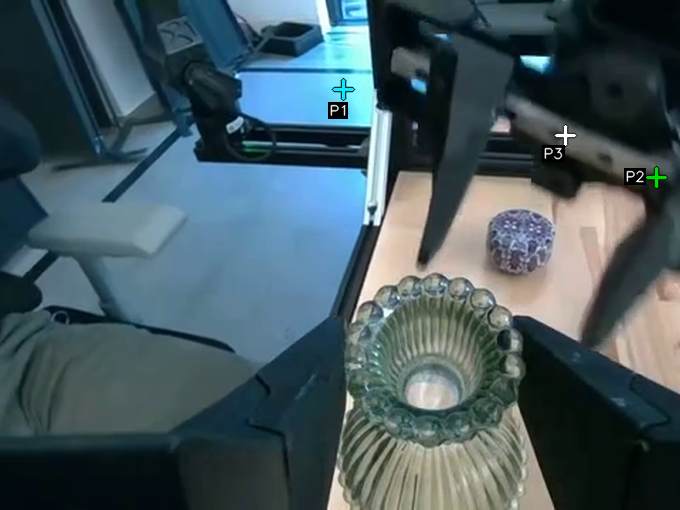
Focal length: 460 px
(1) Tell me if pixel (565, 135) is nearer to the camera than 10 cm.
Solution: No.
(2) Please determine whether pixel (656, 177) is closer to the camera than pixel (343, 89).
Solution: Yes.
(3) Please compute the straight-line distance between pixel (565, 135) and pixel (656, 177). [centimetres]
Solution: About 3.8 cm.
